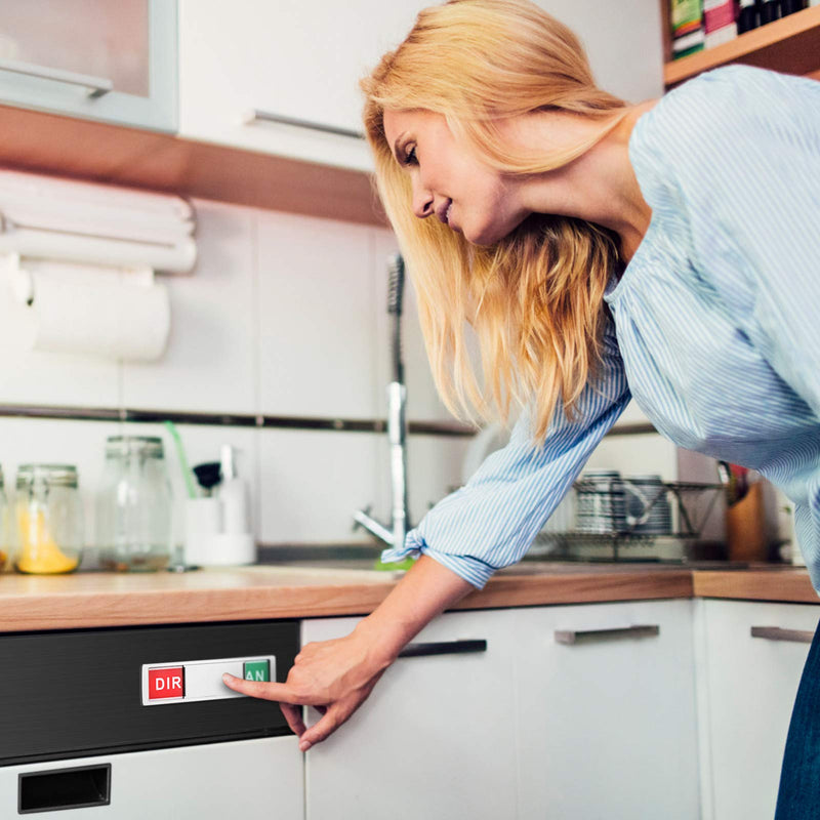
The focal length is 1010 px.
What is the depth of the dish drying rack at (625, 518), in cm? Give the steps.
Edge pixels: (535, 538), (719, 549)
Actual span: about 32.2 cm
Span in pixels = sqrt((719 - 535)^2 + (549 - 538)^2) = 184 px
Depth = focal length * actual span / span in pixels = 1010 * 32.2 / 184 = 176.8 cm
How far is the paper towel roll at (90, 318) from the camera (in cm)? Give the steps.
Edge pixels: (16, 297), (171, 309)
Actual span: about 23.4 cm
Span in pixels = sqrt((171 - 16)^2 + (309 - 297)^2) = 155 px
Depth = focal length * actual span / span in pixels = 1010 * 23.4 / 155 = 152.5 cm
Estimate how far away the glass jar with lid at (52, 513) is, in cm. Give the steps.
Edge pixels: (48, 464), (48, 574)
Actual span: about 15.7 cm
Span in pixels = 574 - 464 = 110 px
Depth = focal length * actual span / span in pixels = 1010 * 15.7 / 110 = 144.2 cm
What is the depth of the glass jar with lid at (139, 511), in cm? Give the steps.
Edge pixels: (134, 436), (134, 571)
Actual span: about 20.6 cm
Span in pixels = 571 - 436 = 135 px
Depth = focal length * actual span / span in pixels = 1010 * 20.6 / 135 = 154.1 cm
